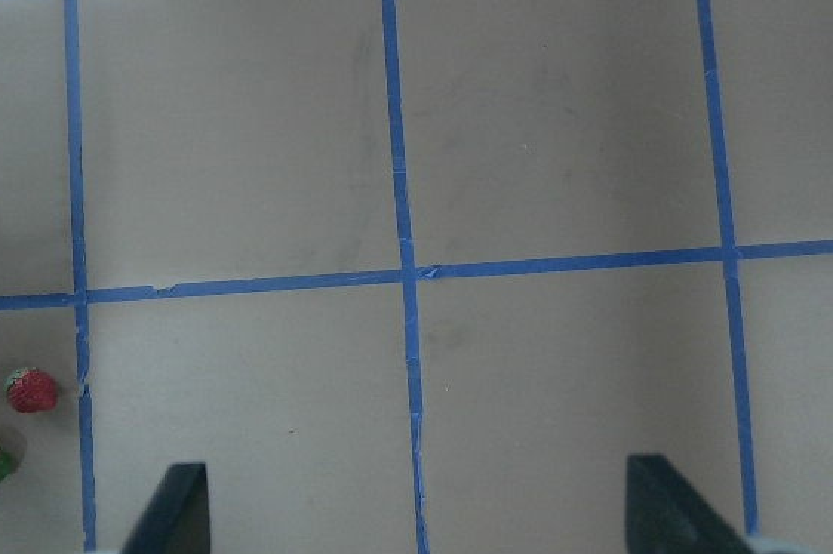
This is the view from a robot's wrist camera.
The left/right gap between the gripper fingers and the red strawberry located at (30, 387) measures 0.246 m to the left.
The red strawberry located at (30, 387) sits 0.480 m from the camera.
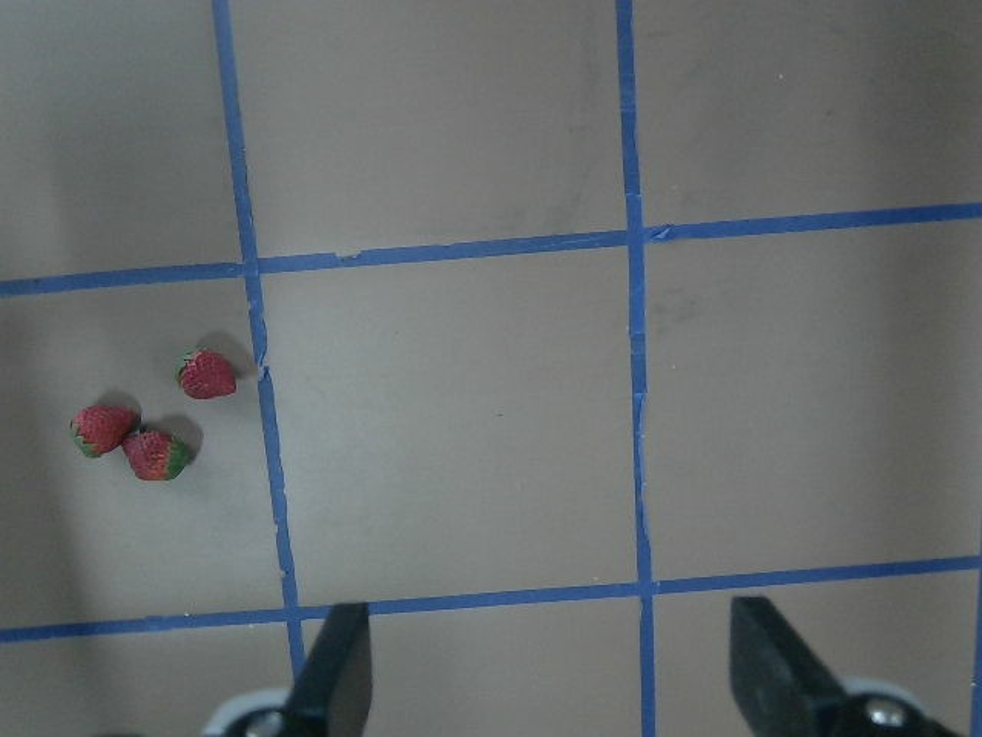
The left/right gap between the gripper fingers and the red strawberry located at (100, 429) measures 0.258 m to the left.
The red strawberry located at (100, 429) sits 0.441 m from the camera.
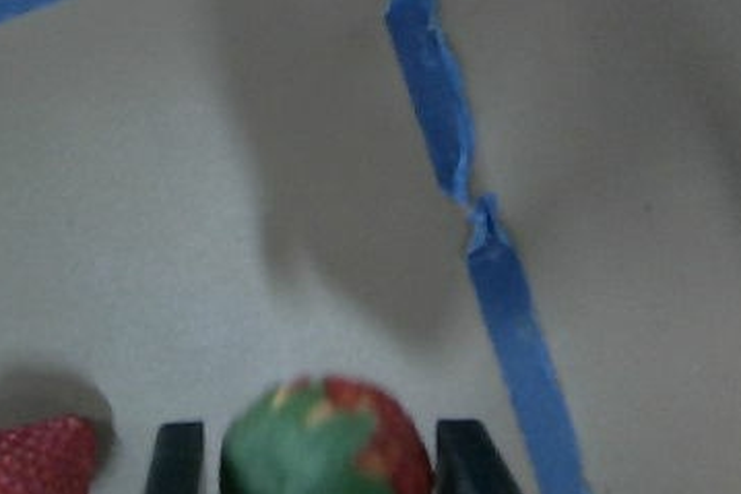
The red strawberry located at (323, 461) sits 0.141 m from the camera.
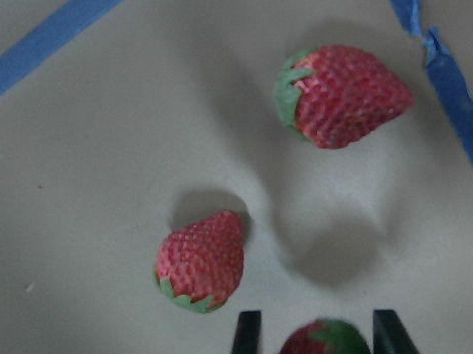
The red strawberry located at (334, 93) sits 0.130 m from the camera.
